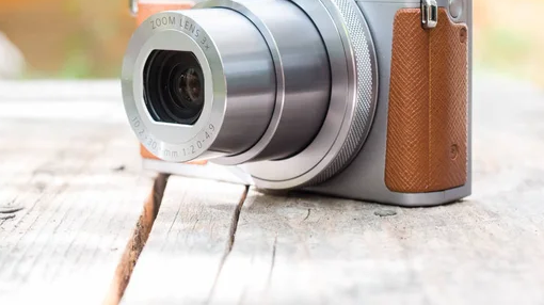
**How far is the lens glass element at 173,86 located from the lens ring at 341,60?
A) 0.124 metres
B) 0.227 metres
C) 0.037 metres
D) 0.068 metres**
C

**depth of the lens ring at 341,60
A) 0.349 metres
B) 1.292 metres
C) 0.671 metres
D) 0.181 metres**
A

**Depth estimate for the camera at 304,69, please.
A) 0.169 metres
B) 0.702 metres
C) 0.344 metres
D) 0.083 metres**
C

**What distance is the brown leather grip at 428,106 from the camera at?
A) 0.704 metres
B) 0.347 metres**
B

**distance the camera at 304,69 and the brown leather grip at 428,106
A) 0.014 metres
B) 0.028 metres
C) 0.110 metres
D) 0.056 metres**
B

